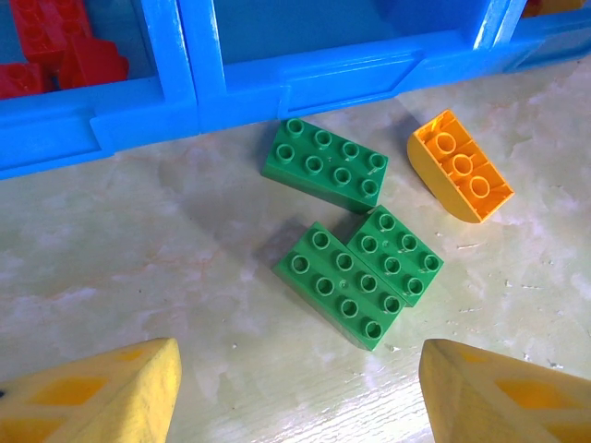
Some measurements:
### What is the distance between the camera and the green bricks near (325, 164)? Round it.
about 19 cm

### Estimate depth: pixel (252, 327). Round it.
about 19 cm

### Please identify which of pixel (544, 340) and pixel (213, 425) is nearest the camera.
pixel (213, 425)

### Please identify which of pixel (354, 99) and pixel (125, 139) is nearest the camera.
pixel (125, 139)

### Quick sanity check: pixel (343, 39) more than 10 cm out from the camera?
yes

